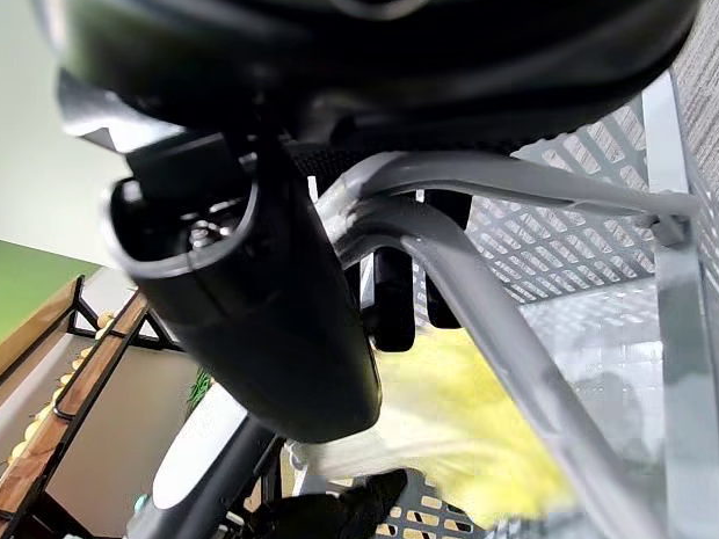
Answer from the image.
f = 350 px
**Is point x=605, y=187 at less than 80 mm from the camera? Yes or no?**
no

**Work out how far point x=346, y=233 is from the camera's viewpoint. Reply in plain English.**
Looks like 84 mm.

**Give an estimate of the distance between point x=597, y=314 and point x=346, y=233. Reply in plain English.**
Somewhere around 338 mm.

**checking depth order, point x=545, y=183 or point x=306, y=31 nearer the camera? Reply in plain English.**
Point x=306, y=31.

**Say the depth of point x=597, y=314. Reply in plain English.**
Looks like 328 mm.

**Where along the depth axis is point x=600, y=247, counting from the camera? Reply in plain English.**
Maybe 304 mm.

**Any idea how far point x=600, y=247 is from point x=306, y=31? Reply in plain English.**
Just about 340 mm.

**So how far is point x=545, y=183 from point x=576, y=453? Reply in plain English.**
It's about 70 mm.

